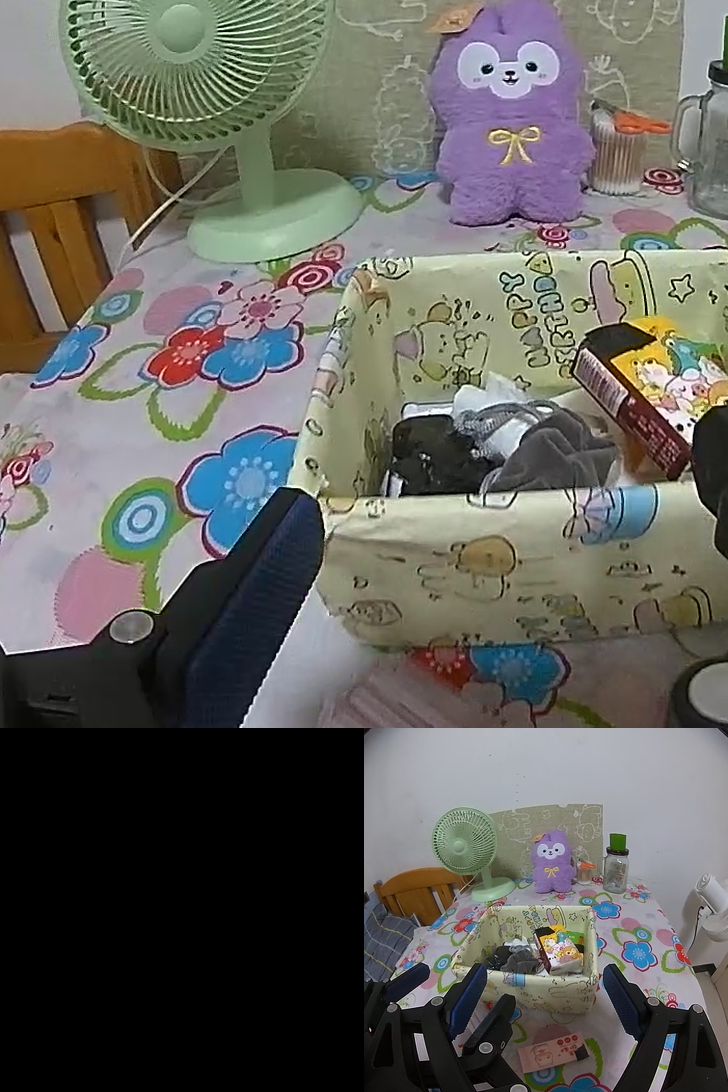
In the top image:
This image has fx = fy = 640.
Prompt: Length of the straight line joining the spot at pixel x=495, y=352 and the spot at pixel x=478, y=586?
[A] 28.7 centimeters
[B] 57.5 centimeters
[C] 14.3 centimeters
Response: [C] 14.3 centimeters

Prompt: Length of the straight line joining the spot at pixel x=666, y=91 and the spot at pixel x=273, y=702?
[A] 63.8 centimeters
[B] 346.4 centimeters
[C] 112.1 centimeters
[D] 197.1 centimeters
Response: [A] 63.8 centimeters

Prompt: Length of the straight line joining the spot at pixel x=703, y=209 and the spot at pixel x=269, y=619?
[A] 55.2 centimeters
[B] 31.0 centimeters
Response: [A] 55.2 centimeters

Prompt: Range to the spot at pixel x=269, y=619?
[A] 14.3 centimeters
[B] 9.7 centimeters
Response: [B] 9.7 centimeters

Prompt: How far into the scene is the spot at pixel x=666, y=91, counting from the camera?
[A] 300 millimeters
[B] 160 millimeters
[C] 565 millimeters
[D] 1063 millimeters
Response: [C] 565 millimeters

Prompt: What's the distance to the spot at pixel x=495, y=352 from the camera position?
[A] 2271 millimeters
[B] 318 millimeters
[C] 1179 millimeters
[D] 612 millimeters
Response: [B] 318 millimeters

